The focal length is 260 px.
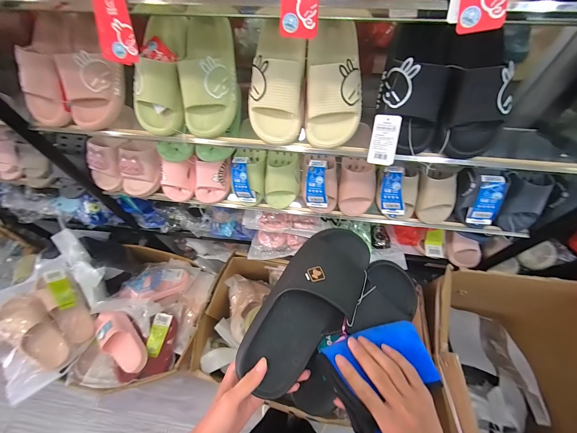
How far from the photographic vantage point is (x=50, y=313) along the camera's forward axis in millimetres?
877

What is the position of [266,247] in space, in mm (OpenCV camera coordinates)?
(-80, 115, 958)

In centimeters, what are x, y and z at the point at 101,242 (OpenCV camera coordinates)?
(-81.9, 11.2, 114.9)

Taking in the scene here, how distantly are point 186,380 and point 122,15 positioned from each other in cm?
162.9

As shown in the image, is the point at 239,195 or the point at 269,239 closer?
the point at 239,195

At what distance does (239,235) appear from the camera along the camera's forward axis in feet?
3.23

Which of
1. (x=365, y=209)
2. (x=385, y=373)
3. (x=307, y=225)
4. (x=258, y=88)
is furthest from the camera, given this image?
(x=307, y=225)

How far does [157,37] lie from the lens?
55.0cm

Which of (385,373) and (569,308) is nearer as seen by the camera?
(385,373)

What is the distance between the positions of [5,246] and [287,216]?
1449 millimetres

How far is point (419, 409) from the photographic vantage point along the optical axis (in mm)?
312

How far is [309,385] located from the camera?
47.0 centimetres

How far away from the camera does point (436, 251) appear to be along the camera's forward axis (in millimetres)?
903

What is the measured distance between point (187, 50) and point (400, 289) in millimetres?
631

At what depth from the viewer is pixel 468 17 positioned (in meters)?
0.30

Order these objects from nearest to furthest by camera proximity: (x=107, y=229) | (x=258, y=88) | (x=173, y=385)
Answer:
1. (x=258, y=88)
2. (x=107, y=229)
3. (x=173, y=385)

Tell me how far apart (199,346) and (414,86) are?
0.91m

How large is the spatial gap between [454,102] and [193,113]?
1.654 feet

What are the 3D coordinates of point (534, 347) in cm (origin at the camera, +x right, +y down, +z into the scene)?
(89.7, 47.9, 96.7)

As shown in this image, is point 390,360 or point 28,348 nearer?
point 390,360

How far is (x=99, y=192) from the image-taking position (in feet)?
2.94

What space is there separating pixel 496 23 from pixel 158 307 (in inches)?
43.12

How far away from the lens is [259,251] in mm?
964
